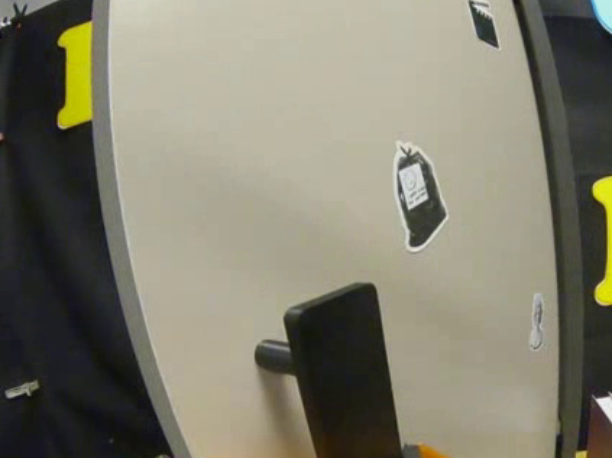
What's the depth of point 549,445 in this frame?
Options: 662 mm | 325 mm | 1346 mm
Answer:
325 mm
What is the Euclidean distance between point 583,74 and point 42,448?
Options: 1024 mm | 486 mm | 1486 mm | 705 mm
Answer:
1486 mm
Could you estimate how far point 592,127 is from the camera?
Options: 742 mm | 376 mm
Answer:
742 mm
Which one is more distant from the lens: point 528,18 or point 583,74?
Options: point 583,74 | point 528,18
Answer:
point 583,74
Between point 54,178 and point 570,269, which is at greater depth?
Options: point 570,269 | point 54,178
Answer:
point 54,178
